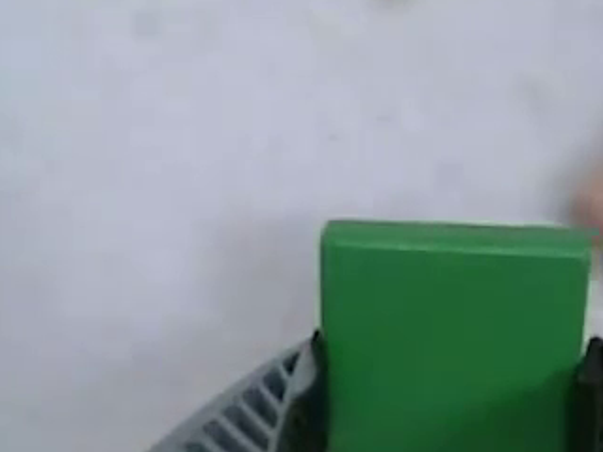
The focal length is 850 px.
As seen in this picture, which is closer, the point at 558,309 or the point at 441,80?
the point at 558,309

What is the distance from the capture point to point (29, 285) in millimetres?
172

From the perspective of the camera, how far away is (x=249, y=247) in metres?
0.160

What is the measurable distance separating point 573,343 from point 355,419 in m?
0.033

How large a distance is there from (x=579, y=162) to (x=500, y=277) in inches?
1.77

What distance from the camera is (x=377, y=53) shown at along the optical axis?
5.94 inches

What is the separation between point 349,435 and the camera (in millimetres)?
122

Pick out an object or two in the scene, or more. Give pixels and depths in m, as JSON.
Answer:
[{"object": "green square", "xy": [455, 315], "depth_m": 0.113}]

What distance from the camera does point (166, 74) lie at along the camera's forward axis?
161mm

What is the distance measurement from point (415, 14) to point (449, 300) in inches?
2.35

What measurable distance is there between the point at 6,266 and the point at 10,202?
0.012 meters

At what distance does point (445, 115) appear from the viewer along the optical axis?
149mm

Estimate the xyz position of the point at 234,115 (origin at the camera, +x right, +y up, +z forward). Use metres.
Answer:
(-0.012, 0.020, 0.158)

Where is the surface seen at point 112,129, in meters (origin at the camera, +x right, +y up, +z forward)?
(-0.035, 0.018, 0.164)

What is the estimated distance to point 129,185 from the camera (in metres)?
0.165

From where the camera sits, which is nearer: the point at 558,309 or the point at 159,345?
the point at 558,309

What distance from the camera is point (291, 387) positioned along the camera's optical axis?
0.364 ft
